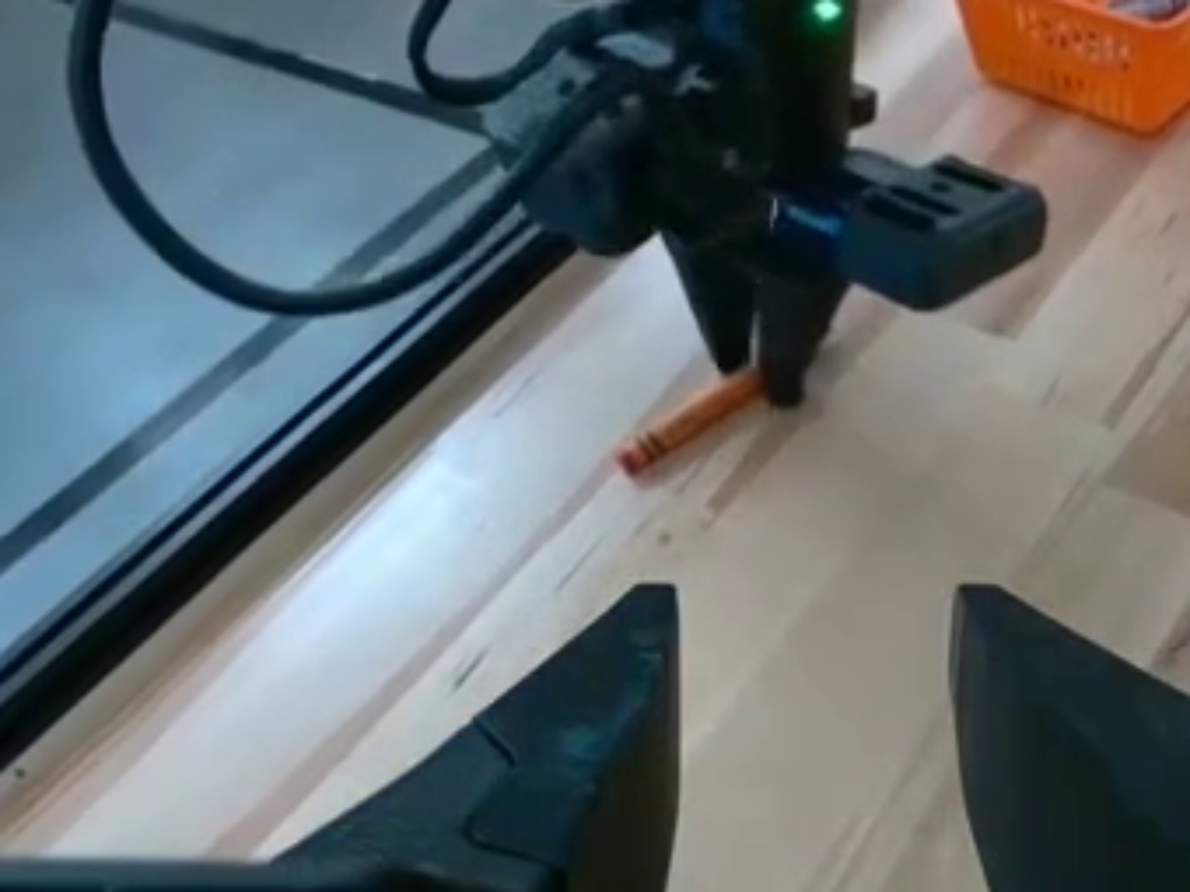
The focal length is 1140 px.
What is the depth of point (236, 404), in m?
1.884
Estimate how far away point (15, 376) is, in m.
2.062
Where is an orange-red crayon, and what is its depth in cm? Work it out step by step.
Location: (736, 390)
Edges: (619, 466), (758, 377)
Span in pixels = √((758 − 619)² + (466 − 377)²) = 165 px
Actual span ≈ 5.8 cm
Depth = focal length × actual span ÷ span in pixels = 1140 × 5.8 ÷ 165 = 40.1 cm
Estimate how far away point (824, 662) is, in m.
0.322
